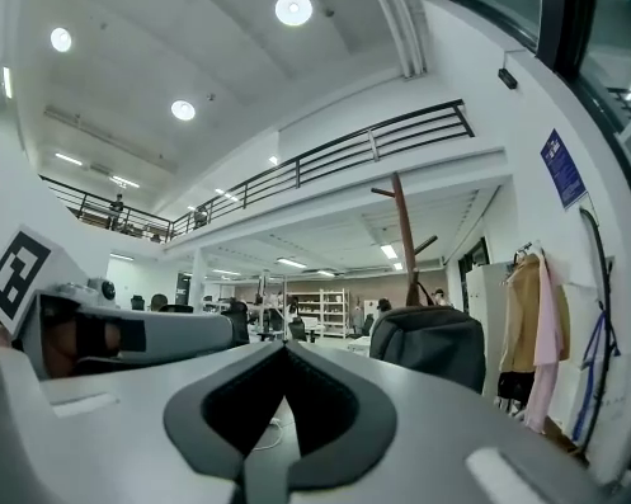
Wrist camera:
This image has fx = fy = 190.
<question>Tell me the distance from the camera to the spot at pixel 139,141. I need it in metres. Number only.</question>
<answer>3.93</answer>
<question>Need the farther of the spot at pixel 349,142 and the spot at pixel 142,352 from the camera.</question>
<answer>spot at pixel 349,142</answer>
<question>What distance is the spot at pixel 159,121 from the camera at (metres)? Number only.</question>
<answer>3.58</answer>
<question>How far back from the lens is the spot at pixel 158,127 (metres)? Number only.</question>
<answer>3.75</answer>
<question>Which is closer to where the photo was taken from, the spot at pixel 375,202 or the spot at pixel 147,100?</question>
<answer>spot at pixel 375,202</answer>
